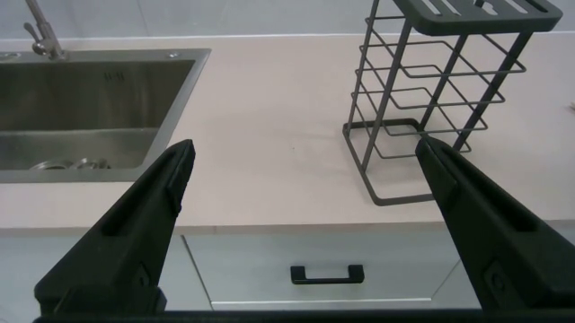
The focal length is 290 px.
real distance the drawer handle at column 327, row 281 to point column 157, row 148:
31.3 centimetres
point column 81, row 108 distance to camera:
67.1 centimetres
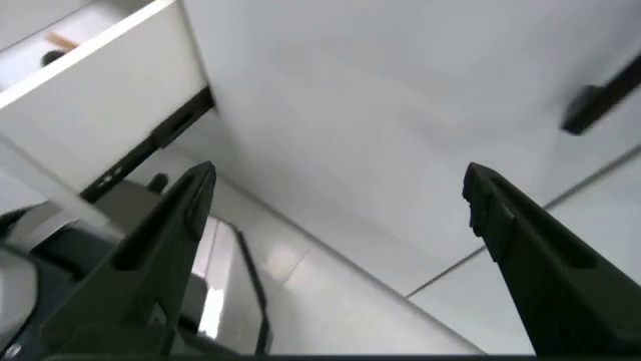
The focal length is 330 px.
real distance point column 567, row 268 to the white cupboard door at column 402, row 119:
20.9 centimetres
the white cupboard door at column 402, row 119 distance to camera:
27.1 centimetres
